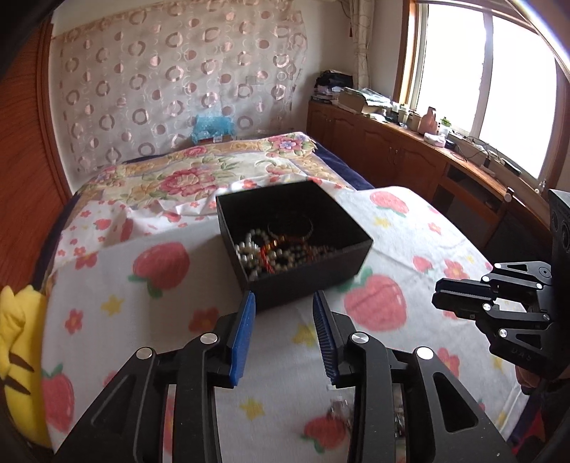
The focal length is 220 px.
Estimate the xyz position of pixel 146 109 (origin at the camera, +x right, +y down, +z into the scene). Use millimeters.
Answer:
(-1150, -1099, 1303)

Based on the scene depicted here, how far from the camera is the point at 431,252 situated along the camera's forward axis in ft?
0.919

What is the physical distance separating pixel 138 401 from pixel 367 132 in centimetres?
177.9

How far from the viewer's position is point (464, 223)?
1233 millimetres

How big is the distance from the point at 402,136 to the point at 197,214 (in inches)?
51.98

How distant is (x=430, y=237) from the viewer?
30.6 cm

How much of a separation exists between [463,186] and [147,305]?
1430mm

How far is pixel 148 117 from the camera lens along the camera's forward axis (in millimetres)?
1357

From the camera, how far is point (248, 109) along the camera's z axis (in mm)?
1725

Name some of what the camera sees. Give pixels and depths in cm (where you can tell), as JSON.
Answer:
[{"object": "pearl strand", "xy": [249, 255]}, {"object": "strawberry-print cloth", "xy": [160, 313], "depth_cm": 18.5}, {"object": "black jewelry box", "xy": [335, 262], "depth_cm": 19.0}]

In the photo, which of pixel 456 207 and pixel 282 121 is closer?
pixel 456 207

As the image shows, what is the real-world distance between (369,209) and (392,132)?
1275 mm

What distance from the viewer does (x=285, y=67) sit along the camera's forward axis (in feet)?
5.039

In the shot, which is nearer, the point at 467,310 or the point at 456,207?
the point at 467,310

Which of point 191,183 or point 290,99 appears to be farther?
point 290,99

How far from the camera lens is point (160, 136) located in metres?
1.528

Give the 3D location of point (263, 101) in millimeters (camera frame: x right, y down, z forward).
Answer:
(-192, -1295, 1713)

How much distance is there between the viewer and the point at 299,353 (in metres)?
0.173
